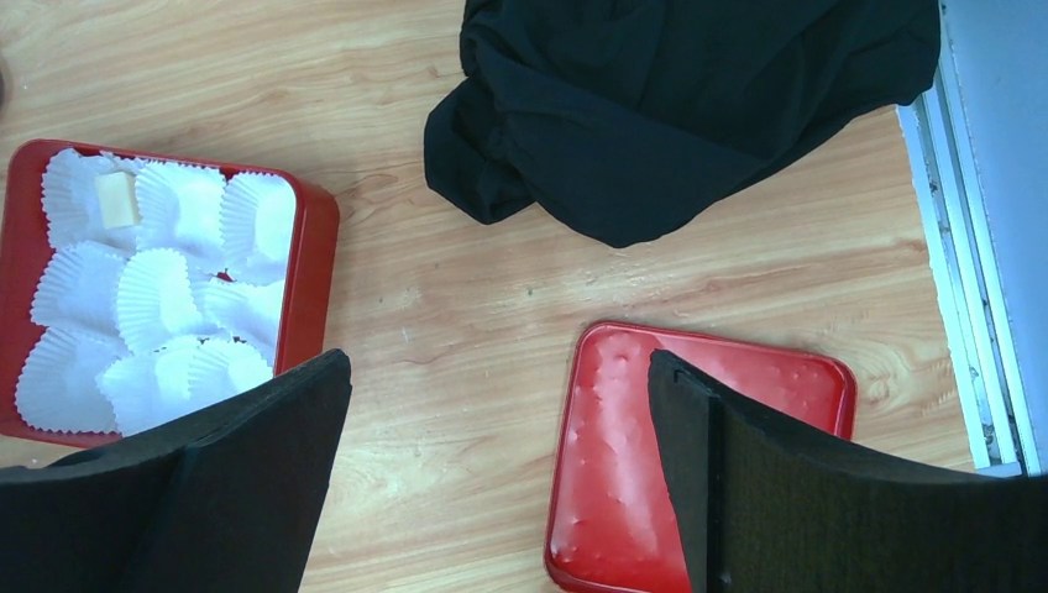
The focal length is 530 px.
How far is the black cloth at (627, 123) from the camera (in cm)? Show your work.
Physical size ≈ 26.7 cm
Opposite edges: (426, 123), (844, 123)
Apparent size = 844 - 426 = 418 px
Distance from the camera = focal length * physical size / apparent size = 530 * 26.7 / 418 = 33.9 cm
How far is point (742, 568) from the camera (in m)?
0.087
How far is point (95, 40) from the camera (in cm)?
37.6
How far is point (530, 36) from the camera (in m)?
0.287
